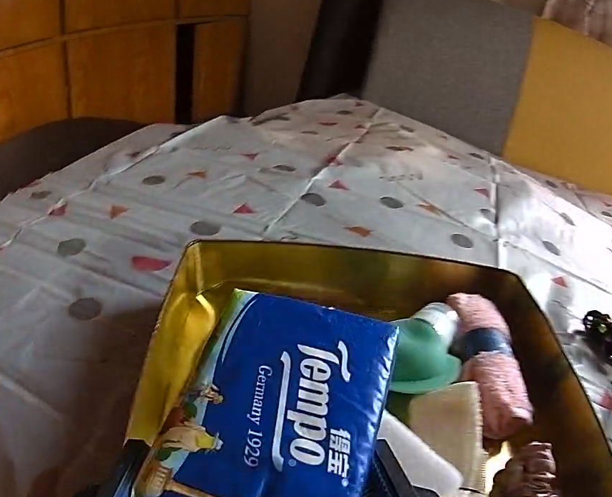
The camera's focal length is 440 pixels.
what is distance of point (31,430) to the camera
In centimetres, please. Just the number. 21.7
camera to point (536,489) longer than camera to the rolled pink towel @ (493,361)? No
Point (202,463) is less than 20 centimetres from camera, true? Yes
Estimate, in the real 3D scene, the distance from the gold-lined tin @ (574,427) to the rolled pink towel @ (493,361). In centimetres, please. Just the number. 7.6
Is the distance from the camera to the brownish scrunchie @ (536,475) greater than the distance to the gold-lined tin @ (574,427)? No
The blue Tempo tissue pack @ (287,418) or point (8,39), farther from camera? point (8,39)
